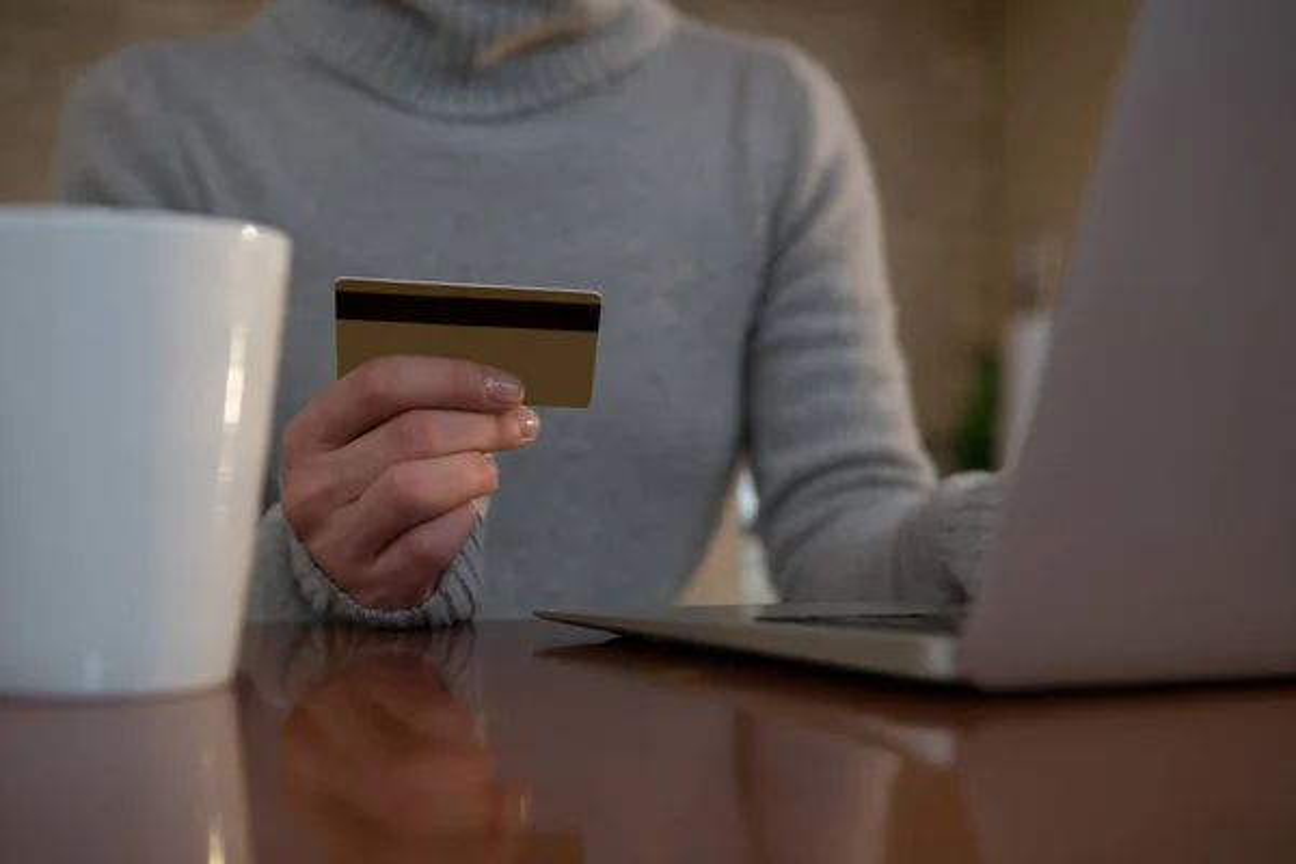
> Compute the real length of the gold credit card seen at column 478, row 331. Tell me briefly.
Roughly 8.7 centimetres at its longest.
